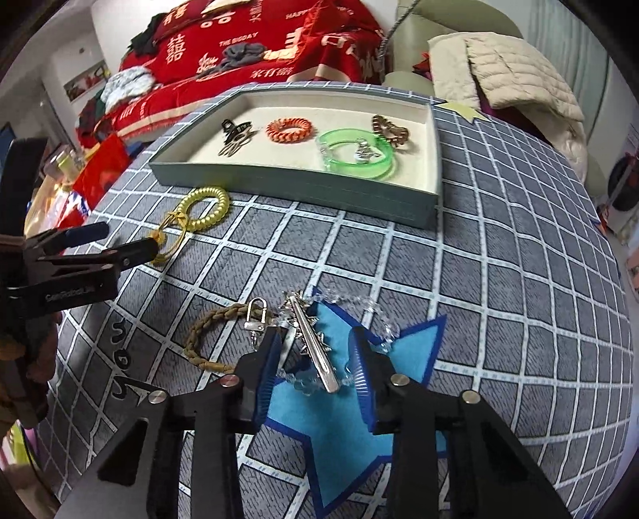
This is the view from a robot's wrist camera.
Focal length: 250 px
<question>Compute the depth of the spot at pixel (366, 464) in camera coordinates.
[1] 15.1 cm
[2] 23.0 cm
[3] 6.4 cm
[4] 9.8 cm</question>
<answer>[4] 9.8 cm</answer>
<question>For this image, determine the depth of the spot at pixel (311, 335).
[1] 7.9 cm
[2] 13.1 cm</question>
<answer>[2] 13.1 cm</answer>
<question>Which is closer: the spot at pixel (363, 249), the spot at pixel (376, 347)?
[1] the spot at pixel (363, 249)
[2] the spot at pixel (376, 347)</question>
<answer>[2] the spot at pixel (376, 347)</answer>
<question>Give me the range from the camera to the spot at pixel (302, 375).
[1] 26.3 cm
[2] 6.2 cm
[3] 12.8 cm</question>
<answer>[3] 12.8 cm</answer>
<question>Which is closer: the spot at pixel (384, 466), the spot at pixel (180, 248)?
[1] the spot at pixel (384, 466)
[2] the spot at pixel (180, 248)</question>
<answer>[1] the spot at pixel (384, 466)</answer>
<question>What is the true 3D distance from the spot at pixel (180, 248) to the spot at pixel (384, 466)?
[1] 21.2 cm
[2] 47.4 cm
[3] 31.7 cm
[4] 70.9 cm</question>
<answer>[1] 21.2 cm</answer>
